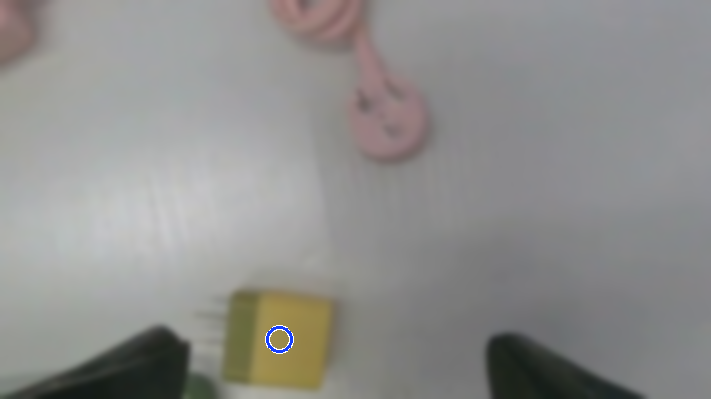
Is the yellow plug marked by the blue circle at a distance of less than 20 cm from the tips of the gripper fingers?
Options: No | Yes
Yes
